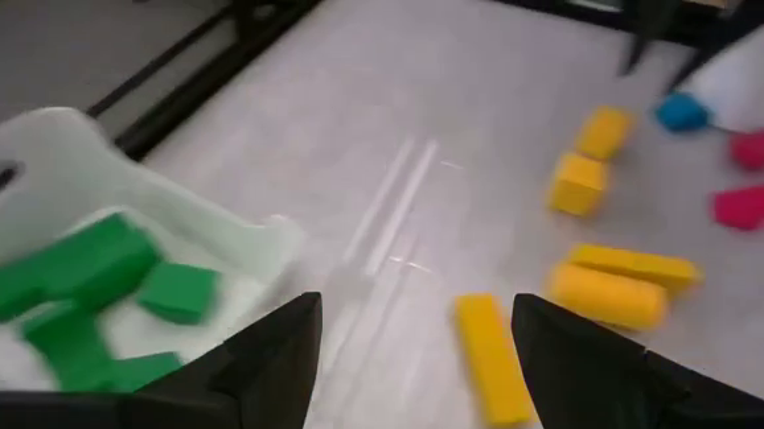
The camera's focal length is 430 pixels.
Along the viewing direction, how far away is the long yellow bar in cm? Digits only.
Answer: 24.1
Teleop here, how wide is the yellow cube so I can set the jaws in cm? Digits only.
Answer: 3.6
